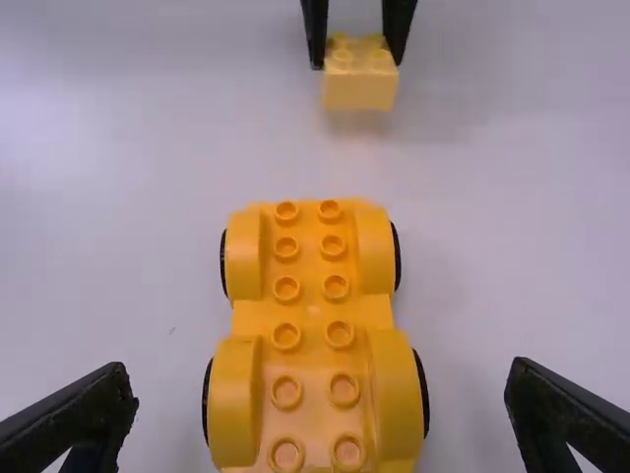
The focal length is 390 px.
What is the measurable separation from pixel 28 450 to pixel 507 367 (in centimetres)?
13.2

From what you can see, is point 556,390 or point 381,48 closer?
point 556,390

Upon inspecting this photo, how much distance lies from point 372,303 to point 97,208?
0.438ft

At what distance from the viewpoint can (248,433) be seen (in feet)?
0.317

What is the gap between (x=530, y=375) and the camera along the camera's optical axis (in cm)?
8.4

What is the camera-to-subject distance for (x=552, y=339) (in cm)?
13.6

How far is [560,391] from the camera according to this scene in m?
0.074

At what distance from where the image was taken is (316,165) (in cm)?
18.9

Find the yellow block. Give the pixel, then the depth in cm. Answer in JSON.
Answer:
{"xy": [360, 88], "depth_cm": 17.3}

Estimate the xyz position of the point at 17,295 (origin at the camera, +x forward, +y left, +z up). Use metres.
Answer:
(0.152, 0.119, -0.021)

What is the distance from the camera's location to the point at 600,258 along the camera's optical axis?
0.509 feet

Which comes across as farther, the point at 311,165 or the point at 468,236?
the point at 311,165

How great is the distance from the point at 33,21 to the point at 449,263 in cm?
33.5

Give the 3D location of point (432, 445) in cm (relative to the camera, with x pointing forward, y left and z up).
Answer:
(11.8, -3.6, -6.3)

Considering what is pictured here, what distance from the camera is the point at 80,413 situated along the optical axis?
7.6 cm

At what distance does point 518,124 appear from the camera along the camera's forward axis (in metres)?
0.203

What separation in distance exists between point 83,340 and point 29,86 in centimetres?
18.5

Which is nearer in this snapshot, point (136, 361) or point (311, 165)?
point (136, 361)
